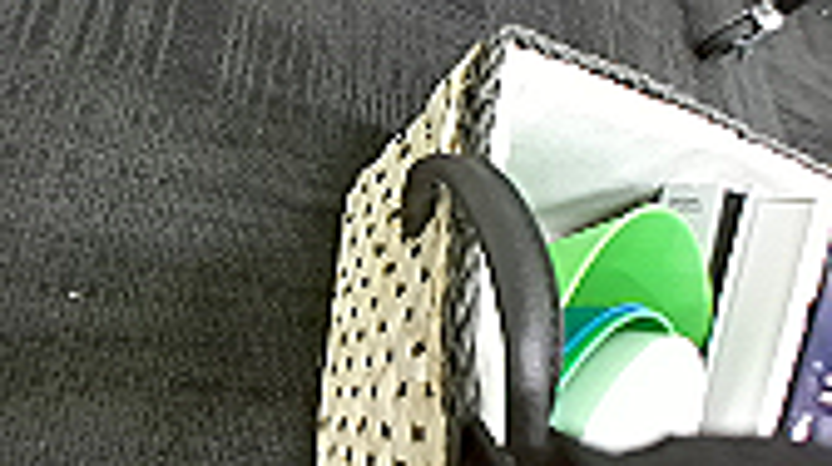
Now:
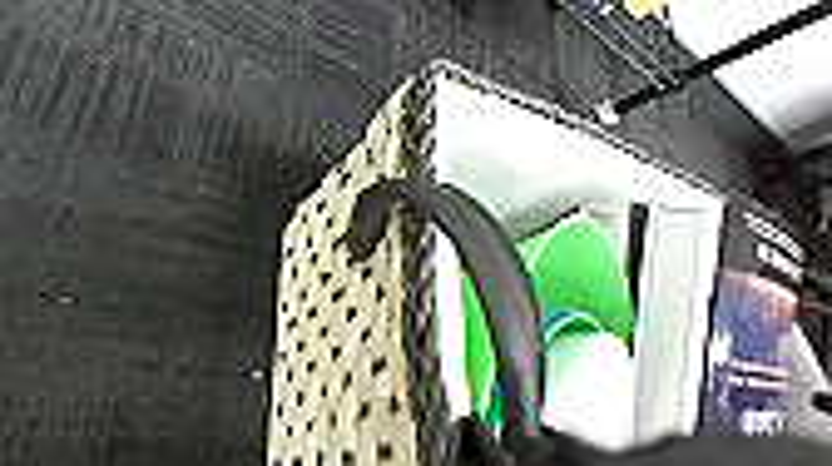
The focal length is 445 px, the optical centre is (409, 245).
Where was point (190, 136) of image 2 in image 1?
[241, 58]
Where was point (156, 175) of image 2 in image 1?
[196, 111]
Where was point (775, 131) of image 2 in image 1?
out of view
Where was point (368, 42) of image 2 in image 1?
out of view
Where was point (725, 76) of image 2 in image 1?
out of view
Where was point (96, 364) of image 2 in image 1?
[127, 388]
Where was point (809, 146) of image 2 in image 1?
out of view
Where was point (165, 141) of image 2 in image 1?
[207, 65]
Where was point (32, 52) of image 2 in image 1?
out of view
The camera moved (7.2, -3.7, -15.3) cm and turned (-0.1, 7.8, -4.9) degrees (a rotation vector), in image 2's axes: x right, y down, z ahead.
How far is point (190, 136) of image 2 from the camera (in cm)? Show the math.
Match in image 1: (241, 58)
Lens distortion: small
Without the rotation = (241, 58) rotated by (0.1, -7.8, 4.9) degrees = (186, 28)
Parallax in y = 28 − 136 = -108 px
Pixels from centre = 28 − 245 = -217 px
Depth = (focal length × move down − pixels from centre × move ahead) / parallax = (445 × (-3.7) − (-217) × (-15.3)) / (-108) = (-1646.5 − 3320.1) / (-108) = -4966.6 / (-108) = 46.0 cm
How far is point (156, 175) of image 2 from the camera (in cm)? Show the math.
Match in image 1: (196, 111)
Lens distortion: small
Without the rotation = (196, 111) rotated by (0.1, -7.8, 4.9) degrees = (130, 78)
Parallax in y = 78 − 175 = -97 px
Pixels from centre = 78 − 245 = -167 px
Depth = (focal length × move down − pixels from centre × move ahead) / parallax = (445 × (-3.7) − (-167) × (-15.3)) / (-97) = (-1646.5 − 2555.1) / (-97) = -4201.6 / (-97) = 43.3 cm
